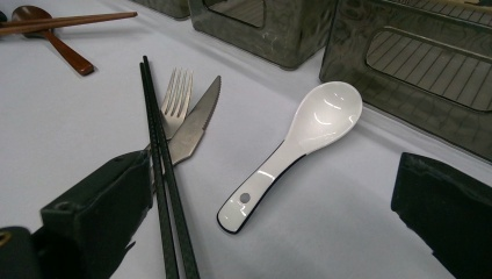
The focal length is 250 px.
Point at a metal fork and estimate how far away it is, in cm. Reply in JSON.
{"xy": [173, 108], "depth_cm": 20.4}
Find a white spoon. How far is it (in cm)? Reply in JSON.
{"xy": [328, 112], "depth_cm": 18.2}
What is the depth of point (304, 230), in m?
0.142
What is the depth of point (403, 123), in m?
0.191
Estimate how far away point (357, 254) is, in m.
0.132
